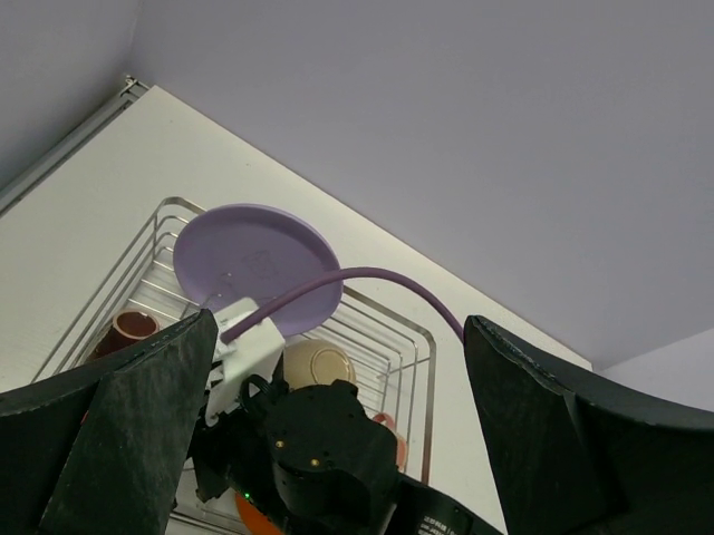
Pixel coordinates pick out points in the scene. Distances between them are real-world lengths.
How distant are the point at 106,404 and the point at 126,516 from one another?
0.028m

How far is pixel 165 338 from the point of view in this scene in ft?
0.382

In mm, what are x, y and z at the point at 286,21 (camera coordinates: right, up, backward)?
(-99, 356, -619)

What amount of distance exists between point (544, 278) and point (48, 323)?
83.1cm

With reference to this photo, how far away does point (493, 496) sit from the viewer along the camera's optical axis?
0.677 metres

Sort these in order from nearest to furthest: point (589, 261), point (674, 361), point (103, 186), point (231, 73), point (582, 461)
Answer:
1. point (582, 461)
2. point (103, 186)
3. point (231, 73)
4. point (589, 261)
5. point (674, 361)

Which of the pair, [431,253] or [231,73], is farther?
[431,253]

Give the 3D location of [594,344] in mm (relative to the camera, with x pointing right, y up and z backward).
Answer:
(554, -173, -1006)

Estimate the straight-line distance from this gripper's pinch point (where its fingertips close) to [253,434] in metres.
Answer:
0.193

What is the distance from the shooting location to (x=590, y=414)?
70 mm

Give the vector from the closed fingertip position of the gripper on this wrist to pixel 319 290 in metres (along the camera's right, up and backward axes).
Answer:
(-0.037, -0.006, -0.377)

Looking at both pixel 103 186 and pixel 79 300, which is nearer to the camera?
pixel 79 300

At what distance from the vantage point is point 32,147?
1.838 ft

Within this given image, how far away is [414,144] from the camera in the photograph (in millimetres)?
722

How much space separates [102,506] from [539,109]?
69.9 cm

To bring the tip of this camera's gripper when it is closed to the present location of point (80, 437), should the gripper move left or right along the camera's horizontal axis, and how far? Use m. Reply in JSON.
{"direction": "left", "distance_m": 0.043}

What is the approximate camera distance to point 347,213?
83.4 cm

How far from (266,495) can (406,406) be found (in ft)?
1.379

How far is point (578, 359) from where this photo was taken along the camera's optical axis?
1.026 metres

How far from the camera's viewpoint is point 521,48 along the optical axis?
1.912 ft

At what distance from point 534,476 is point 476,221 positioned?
75.8 centimetres

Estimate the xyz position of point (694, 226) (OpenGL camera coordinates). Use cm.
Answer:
(57.1, 7.3, -72.7)

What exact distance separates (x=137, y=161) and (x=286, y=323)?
1.094ft

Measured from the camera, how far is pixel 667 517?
0.188ft

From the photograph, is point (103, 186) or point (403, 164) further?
point (403, 164)

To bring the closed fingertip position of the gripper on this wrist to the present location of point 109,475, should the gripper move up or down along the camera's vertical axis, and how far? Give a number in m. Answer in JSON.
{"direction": "down", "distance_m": 0.024}

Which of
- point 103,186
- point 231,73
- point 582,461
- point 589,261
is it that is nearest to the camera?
point 582,461
